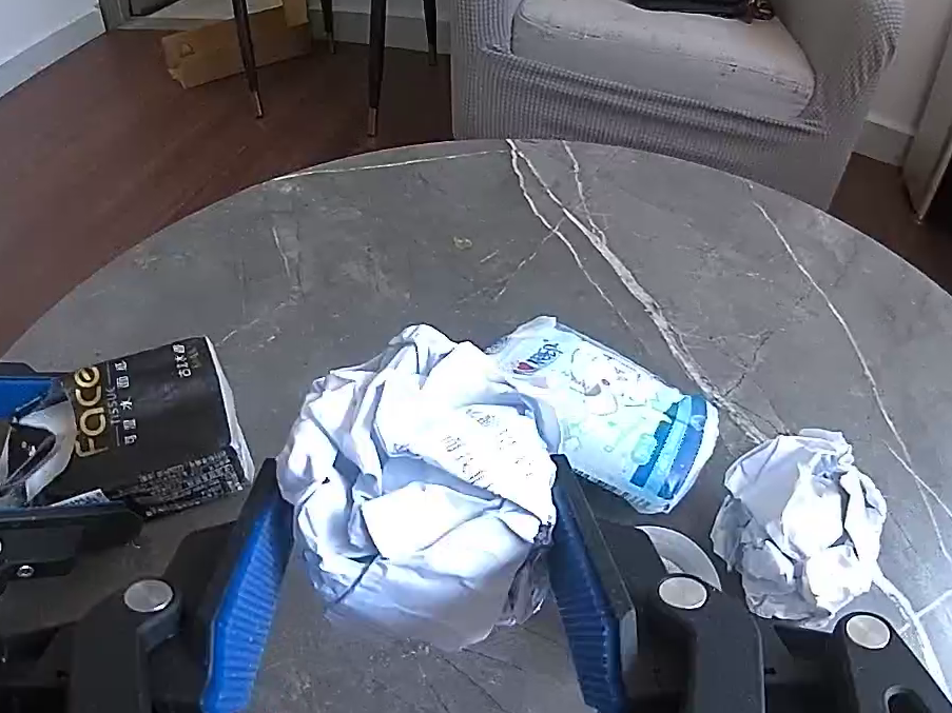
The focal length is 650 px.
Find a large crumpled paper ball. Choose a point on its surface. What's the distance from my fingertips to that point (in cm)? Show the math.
Where the fingertips would meet: at (419, 480), depth ≈ 12.9 cm
Large crumpled paper ball: at (427, 489), depth ≈ 9.7 cm
Ahead = object depth - fingertip depth = 9.7 - 12.9 = -3.2 cm
Right of the fingertips ≈ 0.1 cm
Down from the fingertips ≈ -0.8 cm
Straight-line distance = sqrt(ahead^2 + right^2 + down^2) = sqrt((-3.2)^2 + 0.1^2 + (-0.8)^2) = 3.3 cm
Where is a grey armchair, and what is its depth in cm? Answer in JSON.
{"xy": [669, 15], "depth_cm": 93.2}
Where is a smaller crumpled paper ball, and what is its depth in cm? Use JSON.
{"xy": [801, 526], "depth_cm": 13.6}
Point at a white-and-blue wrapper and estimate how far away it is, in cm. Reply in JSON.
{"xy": [612, 415], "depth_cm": 17.0}
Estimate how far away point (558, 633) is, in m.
0.154
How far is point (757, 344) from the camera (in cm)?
22.5
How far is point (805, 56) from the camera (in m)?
0.844
